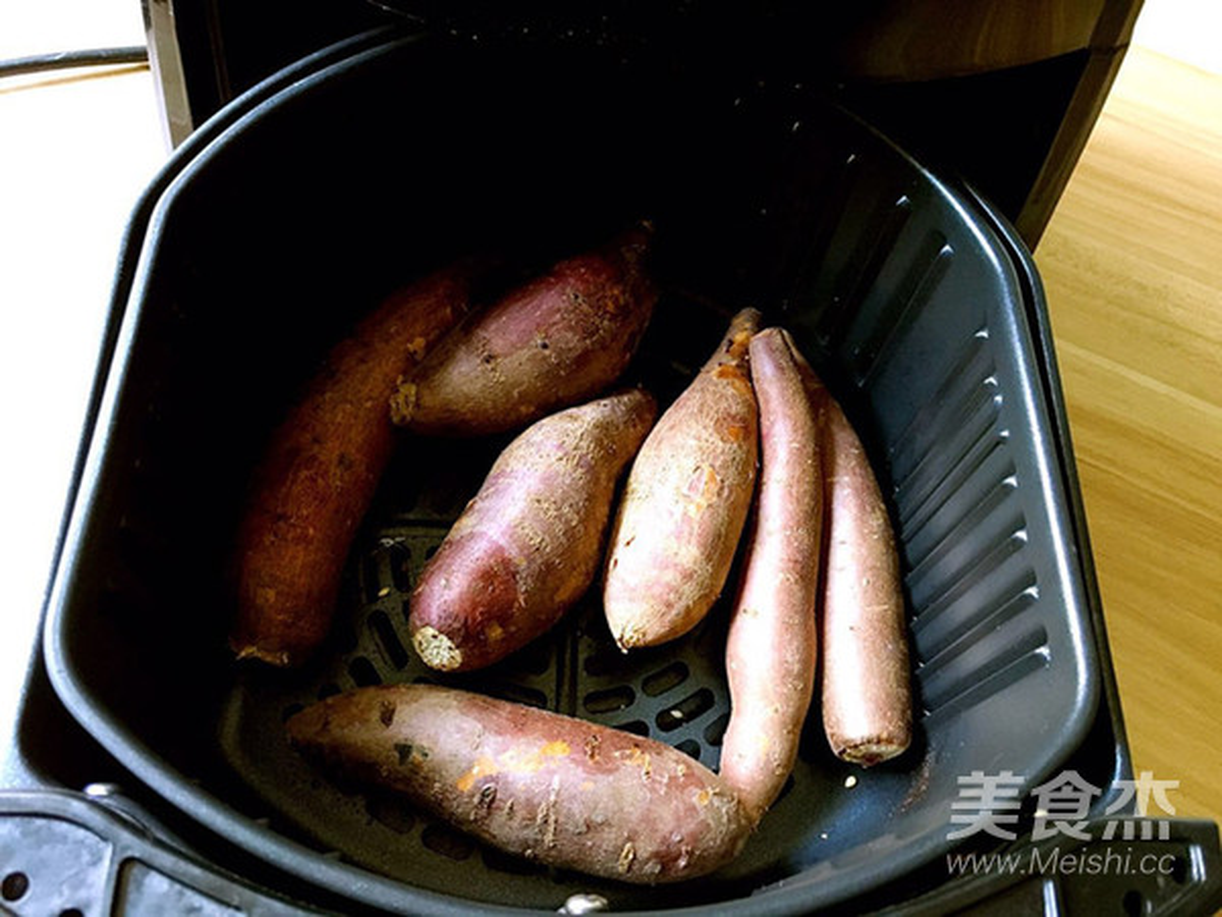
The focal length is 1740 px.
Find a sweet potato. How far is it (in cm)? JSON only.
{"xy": [774, 585], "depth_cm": 55.2}
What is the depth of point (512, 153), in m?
0.614
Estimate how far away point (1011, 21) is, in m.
0.514
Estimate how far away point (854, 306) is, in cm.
61.7
